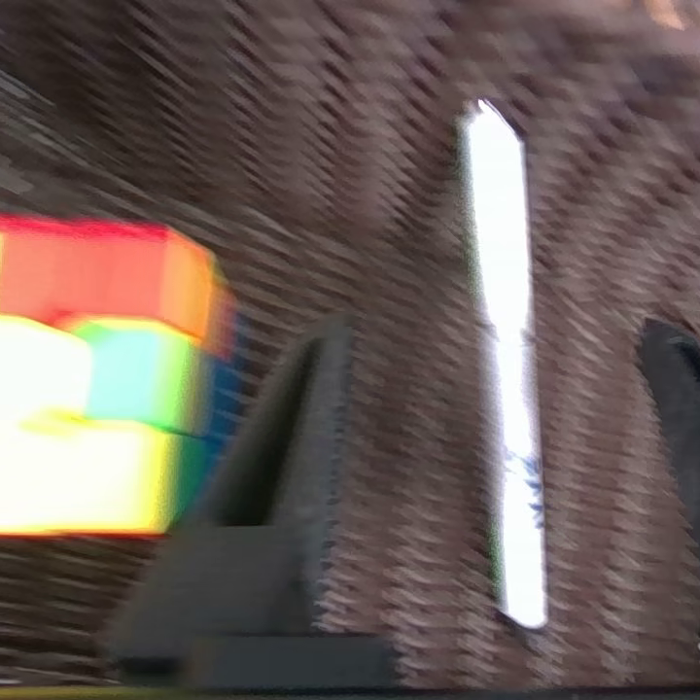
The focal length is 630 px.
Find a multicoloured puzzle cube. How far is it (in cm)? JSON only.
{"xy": [7, 373], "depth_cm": 11.1}
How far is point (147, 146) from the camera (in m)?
0.17
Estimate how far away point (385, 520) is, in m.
0.18
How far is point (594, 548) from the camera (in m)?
0.19
